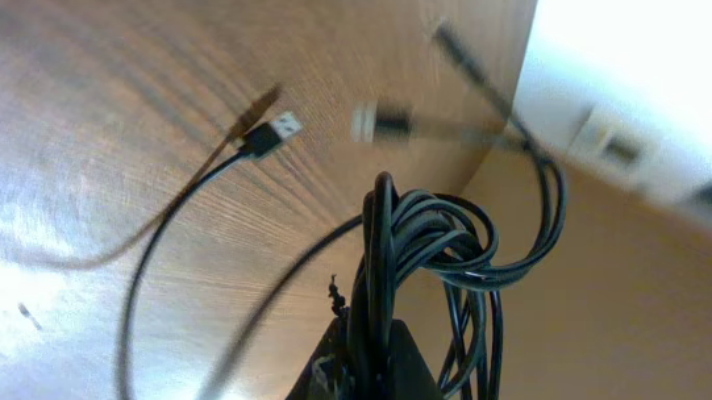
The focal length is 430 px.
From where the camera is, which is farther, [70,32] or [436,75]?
[436,75]

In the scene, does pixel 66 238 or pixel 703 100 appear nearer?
pixel 66 238

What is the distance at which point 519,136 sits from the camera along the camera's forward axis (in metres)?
0.975

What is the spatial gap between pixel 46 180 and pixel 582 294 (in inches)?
35.25

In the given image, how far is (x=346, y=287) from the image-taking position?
0.554 metres

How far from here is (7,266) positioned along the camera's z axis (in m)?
0.157

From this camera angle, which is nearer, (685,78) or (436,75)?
(436,75)

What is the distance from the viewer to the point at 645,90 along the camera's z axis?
610 millimetres

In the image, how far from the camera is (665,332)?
770 millimetres

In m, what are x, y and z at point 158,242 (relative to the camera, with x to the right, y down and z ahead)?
(-0.097, 0.021, 0.215)

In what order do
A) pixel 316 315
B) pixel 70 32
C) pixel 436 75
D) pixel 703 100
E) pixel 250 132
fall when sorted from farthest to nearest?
pixel 703 100
pixel 316 315
pixel 436 75
pixel 250 132
pixel 70 32

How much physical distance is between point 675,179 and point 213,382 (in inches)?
33.75

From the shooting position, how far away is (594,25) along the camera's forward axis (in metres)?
0.561

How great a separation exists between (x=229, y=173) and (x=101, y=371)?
0.126 meters

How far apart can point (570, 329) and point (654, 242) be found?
0.802ft

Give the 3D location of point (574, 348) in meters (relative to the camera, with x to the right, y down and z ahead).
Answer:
(0.421, 0.285, 0.804)

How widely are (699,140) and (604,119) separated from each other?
14.9 centimetres

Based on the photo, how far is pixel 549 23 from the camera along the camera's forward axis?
1.996 ft

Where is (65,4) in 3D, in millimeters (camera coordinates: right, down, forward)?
(-84, -57, 125)

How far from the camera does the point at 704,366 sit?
74.0cm

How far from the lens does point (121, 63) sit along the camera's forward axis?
0.149 m

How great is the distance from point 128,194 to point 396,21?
20.1 centimetres

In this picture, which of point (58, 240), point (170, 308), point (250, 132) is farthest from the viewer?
point (170, 308)
